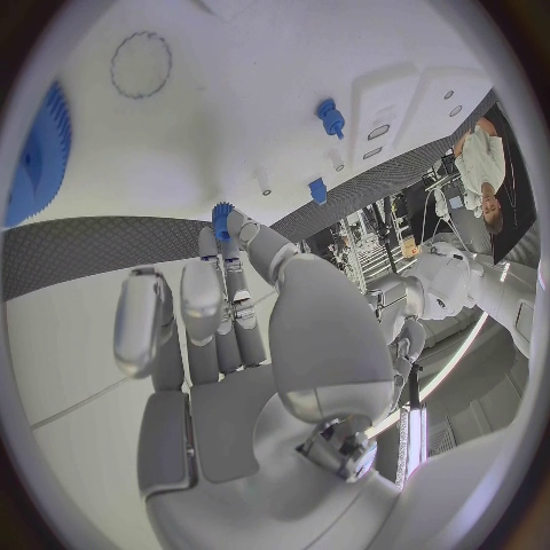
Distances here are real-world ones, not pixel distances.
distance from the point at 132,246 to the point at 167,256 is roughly 0.077 m
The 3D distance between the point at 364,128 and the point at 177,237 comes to 0.225 m.
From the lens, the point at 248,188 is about 0.144 m away.
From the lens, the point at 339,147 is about 0.125 m away.
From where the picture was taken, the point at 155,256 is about 0.185 m away.
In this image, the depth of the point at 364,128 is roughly 0.096 m.
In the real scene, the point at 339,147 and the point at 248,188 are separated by 0.099 m, point to point.
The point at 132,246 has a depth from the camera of 0.133 m.
